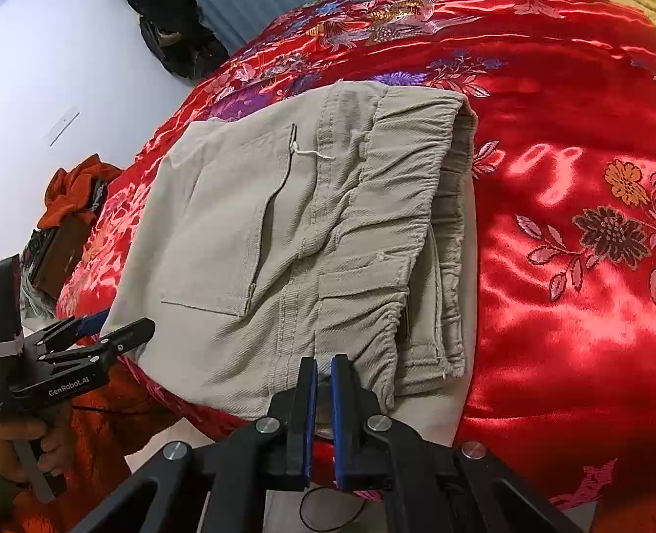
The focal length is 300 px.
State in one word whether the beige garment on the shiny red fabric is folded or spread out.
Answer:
Folded
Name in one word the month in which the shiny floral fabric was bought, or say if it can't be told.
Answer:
Unknown
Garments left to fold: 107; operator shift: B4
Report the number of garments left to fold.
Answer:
107 garments
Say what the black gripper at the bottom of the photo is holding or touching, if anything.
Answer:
Its tips are at the lower edge of the beige garment, but it doesn't clearly have anything gripped.
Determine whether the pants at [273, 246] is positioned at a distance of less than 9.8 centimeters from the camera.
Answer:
no
